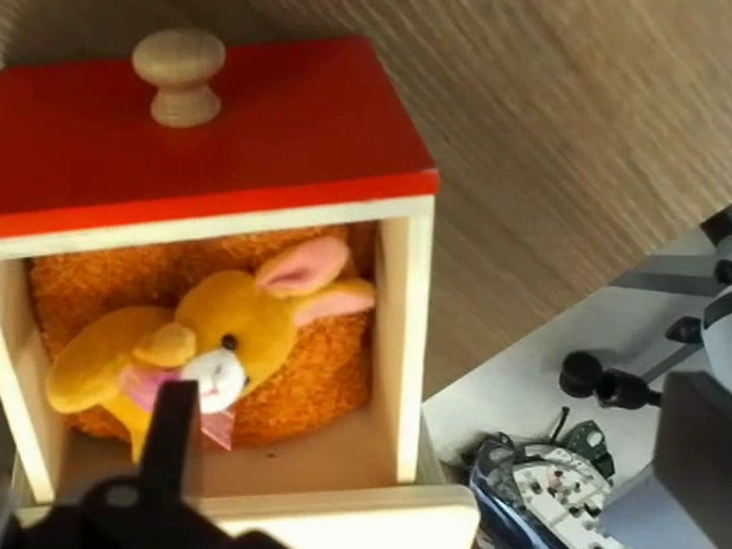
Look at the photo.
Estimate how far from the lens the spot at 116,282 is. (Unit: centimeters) 23.1 centimeters
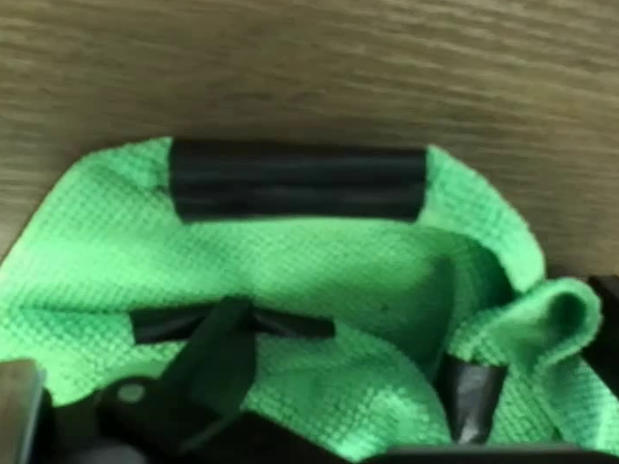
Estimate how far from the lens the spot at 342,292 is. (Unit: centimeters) 15.0 centimeters
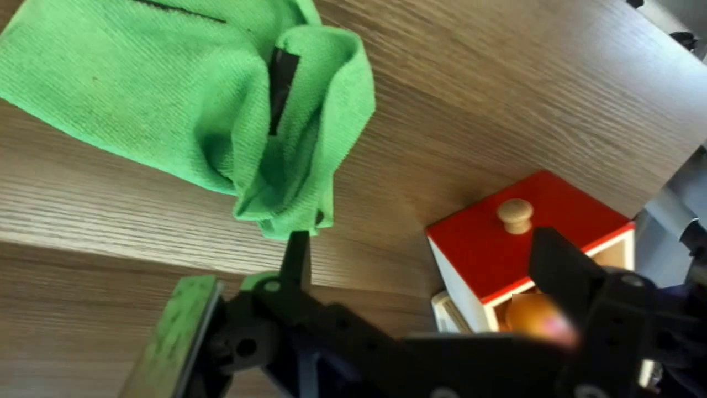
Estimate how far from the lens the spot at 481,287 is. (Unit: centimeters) 28.5 centimeters
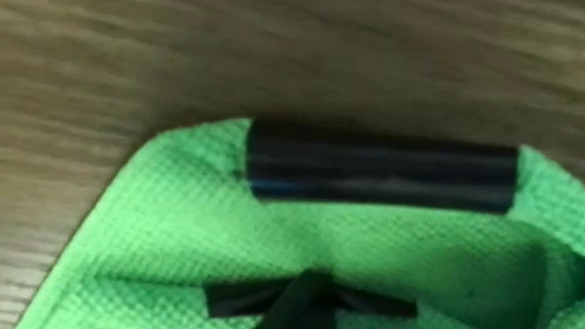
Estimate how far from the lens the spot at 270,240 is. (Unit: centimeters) 14.1 centimeters
